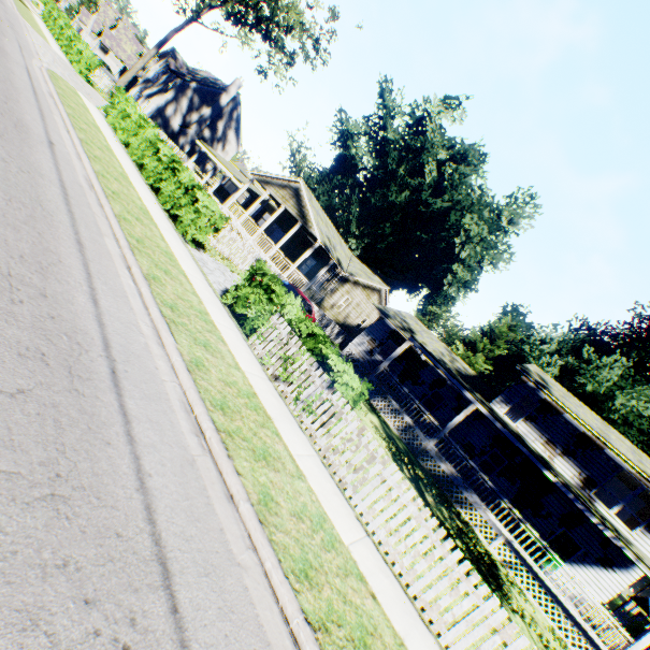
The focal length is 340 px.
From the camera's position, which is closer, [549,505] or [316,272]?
[549,505]

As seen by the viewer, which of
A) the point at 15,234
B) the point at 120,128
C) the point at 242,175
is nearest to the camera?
the point at 15,234

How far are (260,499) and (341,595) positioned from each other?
1625 millimetres

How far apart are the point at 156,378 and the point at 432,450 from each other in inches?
656

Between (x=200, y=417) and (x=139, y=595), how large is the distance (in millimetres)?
2536

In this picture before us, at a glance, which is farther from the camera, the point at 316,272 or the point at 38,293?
the point at 316,272

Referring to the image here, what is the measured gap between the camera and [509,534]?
675 inches

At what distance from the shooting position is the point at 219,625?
3.02 m

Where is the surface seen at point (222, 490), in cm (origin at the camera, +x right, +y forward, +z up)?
(-132, 438, -213)

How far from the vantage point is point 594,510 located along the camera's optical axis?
52.0 feet

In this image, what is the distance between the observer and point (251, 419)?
6220 millimetres

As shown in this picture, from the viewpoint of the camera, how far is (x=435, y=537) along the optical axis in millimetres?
6191

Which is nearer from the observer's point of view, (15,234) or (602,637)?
(15,234)

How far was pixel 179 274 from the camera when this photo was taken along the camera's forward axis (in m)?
9.16

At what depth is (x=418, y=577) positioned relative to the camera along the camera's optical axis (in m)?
7.18

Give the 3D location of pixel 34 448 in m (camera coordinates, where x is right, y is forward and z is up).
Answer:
(-2.46, 2.86, -1.05)

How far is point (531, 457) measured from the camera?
16361 mm

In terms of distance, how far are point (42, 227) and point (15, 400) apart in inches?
154

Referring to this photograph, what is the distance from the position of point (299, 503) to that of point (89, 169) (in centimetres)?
1055

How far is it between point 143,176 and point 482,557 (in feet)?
69.6

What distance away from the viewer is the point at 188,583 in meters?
3.07

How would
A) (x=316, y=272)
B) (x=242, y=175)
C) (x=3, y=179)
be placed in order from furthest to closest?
(x=242, y=175) > (x=316, y=272) > (x=3, y=179)

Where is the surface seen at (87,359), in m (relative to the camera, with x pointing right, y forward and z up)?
(-2.92, 4.16, -0.42)
